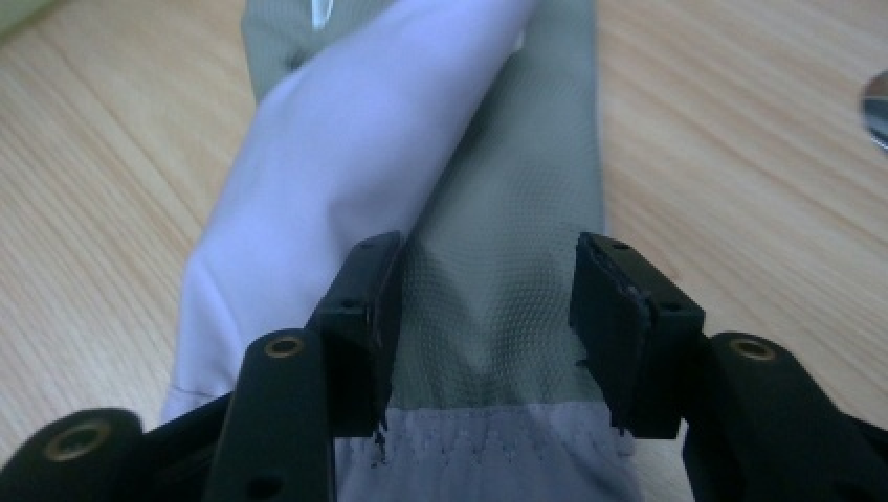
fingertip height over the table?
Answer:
0.6 inches
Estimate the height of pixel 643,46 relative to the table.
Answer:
0.0 inches
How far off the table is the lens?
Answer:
4.8 inches
